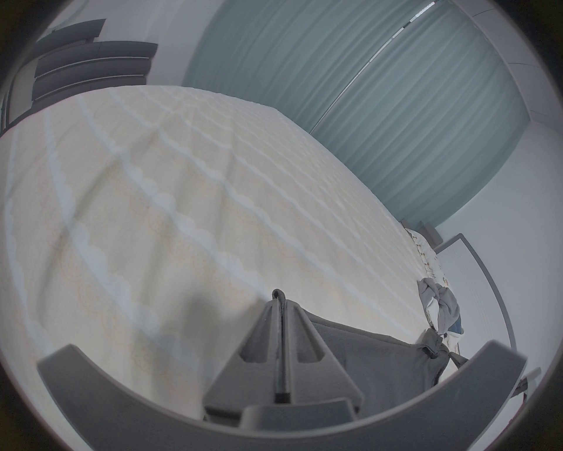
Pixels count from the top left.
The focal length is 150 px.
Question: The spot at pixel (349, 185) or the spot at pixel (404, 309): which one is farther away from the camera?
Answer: the spot at pixel (349, 185)

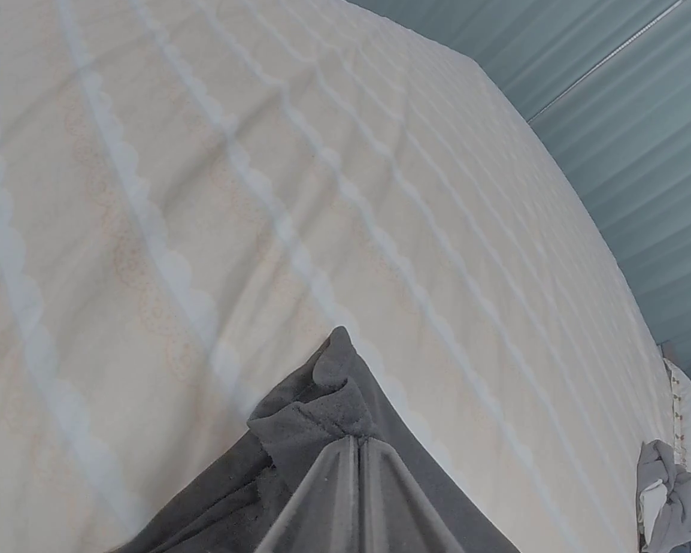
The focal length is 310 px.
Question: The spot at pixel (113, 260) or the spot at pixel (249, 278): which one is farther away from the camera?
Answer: the spot at pixel (249, 278)

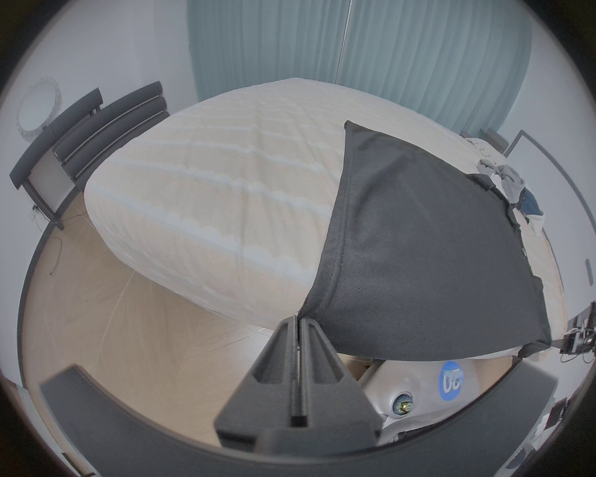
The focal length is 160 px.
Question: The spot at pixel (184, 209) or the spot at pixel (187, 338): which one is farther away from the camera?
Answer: the spot at pixel (187, 338)

